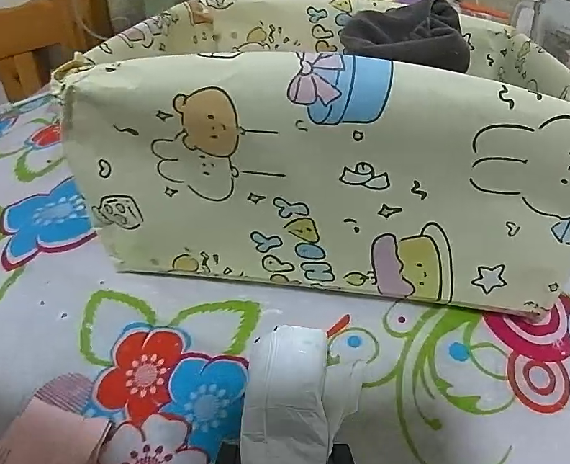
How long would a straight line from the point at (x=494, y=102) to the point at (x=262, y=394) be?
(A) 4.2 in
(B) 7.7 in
(A)

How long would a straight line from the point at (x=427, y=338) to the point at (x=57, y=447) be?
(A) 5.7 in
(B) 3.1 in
(A)

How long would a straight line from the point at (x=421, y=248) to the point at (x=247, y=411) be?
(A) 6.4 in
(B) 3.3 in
(B)

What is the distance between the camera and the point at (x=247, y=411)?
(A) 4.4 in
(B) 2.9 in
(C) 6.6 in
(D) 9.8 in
(A)

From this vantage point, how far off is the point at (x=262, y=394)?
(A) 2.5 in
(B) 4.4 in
(B)

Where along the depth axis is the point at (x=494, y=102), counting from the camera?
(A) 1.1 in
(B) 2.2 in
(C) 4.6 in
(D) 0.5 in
(C)

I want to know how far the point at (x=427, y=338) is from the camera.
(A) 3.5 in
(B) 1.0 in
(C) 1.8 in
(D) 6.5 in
(D)

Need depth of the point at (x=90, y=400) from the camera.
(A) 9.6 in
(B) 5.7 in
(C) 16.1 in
(B)

